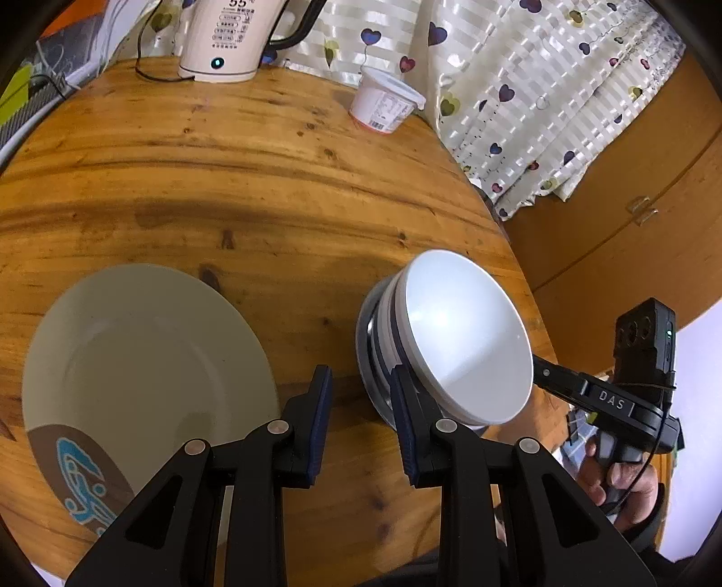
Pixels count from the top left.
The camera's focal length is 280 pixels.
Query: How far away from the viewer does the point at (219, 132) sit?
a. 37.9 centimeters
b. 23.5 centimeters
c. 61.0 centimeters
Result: b
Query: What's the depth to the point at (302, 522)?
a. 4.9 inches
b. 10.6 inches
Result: a
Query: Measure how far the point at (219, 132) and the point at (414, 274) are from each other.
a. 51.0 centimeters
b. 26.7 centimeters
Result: b
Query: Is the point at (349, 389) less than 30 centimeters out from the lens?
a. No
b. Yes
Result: b
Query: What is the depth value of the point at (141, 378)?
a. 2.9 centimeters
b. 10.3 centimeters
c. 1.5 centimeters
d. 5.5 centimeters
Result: b
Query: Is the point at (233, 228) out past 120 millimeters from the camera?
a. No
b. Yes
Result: b
